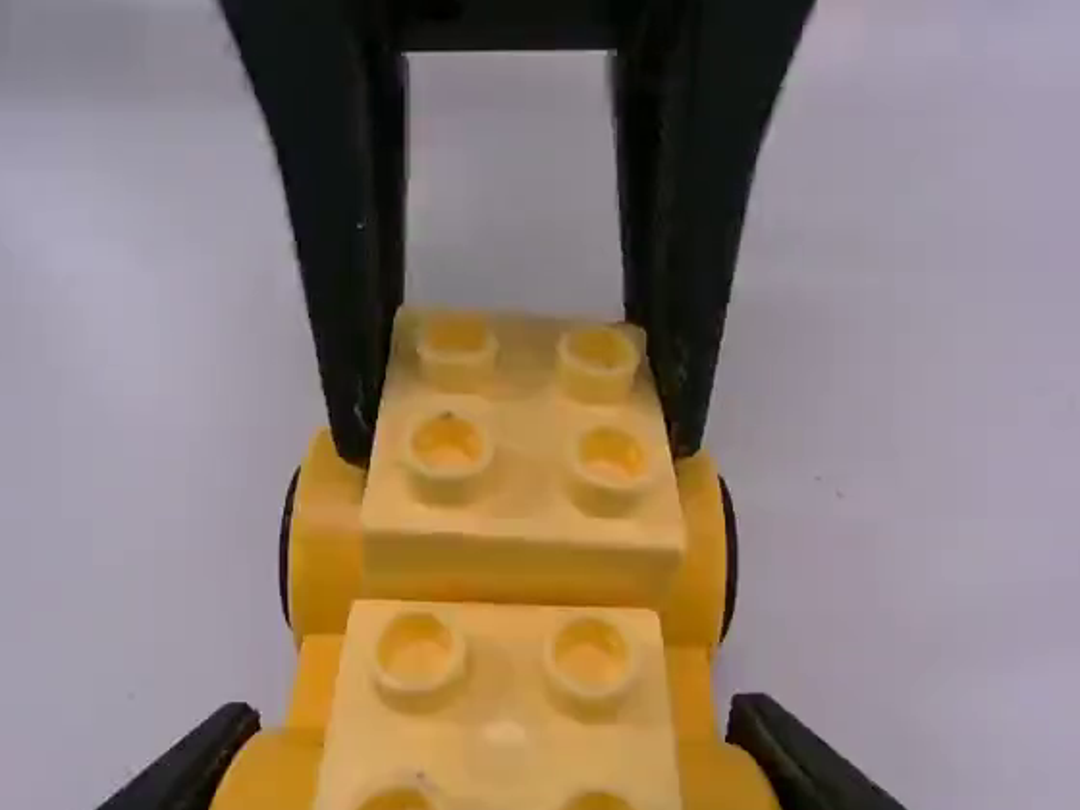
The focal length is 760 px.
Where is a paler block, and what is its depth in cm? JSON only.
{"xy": [500, 770], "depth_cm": 6.6}
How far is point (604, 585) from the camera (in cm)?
7.9
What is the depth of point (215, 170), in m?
0.222
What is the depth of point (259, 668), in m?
0.116
